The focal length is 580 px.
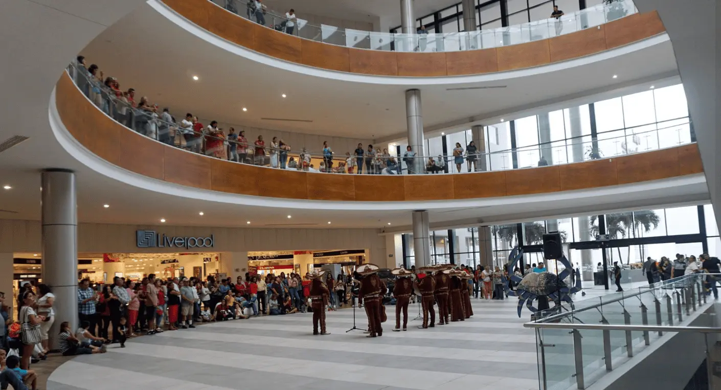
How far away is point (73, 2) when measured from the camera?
228 inches

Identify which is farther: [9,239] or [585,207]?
[585,207]

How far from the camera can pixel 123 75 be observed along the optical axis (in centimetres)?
2161

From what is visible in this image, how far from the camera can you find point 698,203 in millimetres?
24828

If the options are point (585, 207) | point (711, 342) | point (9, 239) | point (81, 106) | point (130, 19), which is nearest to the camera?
point (711, 342)

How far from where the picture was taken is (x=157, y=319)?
18797mm

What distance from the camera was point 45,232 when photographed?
547 inches

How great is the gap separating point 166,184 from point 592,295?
59.5 ft

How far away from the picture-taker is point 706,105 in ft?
13.4

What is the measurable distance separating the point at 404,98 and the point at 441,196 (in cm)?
510

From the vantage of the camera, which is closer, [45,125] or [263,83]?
[45,125]

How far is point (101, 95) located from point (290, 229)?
1938cm

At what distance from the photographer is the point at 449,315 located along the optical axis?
19391mm

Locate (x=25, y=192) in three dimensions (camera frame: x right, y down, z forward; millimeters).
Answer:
(-9720, -74, 16922)

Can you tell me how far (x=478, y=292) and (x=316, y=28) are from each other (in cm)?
1614

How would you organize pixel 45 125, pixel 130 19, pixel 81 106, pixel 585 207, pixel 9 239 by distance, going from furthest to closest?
pixel 585 207 → pixel 9 239 → pixel 130 19 → pixel 81 106 → pixel 45 125

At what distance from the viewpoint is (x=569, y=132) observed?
33.8m

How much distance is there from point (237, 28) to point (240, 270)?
14294 mm

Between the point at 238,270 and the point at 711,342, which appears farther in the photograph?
the point at 238,270

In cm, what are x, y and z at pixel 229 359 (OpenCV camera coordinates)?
(-270, 339, 1202)

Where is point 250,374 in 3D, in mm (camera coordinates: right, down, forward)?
(-1896, 3111, 10070)

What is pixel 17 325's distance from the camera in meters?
11.5

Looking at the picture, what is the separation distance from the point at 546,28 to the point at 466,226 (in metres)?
11.6
